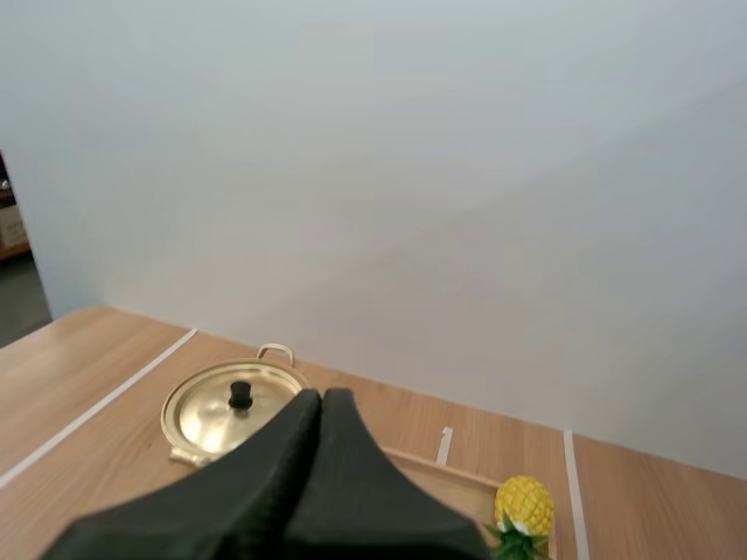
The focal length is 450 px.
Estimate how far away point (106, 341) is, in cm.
72.0
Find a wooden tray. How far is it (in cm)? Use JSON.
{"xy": [468, 492], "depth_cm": 52.2}
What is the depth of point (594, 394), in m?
0.61
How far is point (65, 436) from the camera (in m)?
0.54
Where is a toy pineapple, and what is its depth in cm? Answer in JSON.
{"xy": [525, 510], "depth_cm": 44.5}
